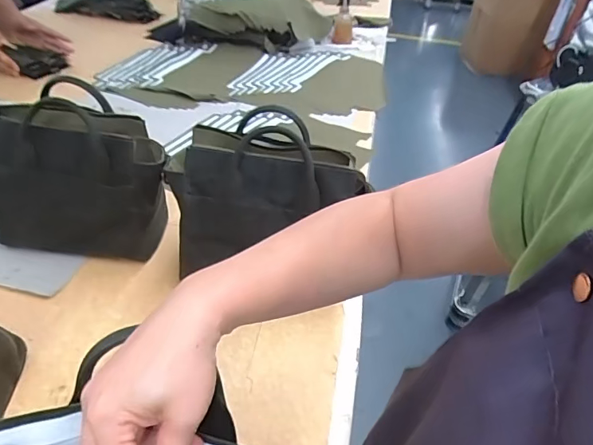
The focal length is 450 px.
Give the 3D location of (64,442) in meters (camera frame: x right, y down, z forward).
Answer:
(-0.172, 0.163, 0.340)

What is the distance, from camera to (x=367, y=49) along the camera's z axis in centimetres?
143.4

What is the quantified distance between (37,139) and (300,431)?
1.711 feet

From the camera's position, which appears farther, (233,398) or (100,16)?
(100,16)

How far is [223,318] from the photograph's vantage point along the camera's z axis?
0.286 m

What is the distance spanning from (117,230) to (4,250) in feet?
0.605

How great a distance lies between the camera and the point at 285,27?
1.326 metres

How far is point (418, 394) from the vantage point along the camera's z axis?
291mm

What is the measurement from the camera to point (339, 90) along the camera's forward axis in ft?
4.275

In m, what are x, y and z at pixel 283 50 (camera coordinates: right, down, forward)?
(-0.040, -0.523, 1.356)

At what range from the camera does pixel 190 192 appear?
600 mm

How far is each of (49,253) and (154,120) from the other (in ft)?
1.636

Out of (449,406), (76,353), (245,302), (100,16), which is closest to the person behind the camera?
(449,406)

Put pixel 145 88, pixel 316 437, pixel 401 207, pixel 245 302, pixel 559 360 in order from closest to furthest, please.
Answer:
1. pixel 559 360
2. pixel 245 302
3. pixel 401 207
4. pixel 316 437
5. pixel 145 88

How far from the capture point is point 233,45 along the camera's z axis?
1308 millimetres

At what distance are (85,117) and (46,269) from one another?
234 mm

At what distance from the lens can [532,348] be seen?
20.4 cm

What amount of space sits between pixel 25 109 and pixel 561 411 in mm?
713

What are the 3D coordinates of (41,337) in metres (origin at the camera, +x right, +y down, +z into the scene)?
(-0.333, 0.150, 0.596)

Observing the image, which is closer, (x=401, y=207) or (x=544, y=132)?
(x=544, y=132)

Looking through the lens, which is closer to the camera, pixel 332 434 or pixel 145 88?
pixel 332 434

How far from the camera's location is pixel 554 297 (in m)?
0.201

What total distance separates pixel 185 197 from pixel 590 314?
508 millimetres
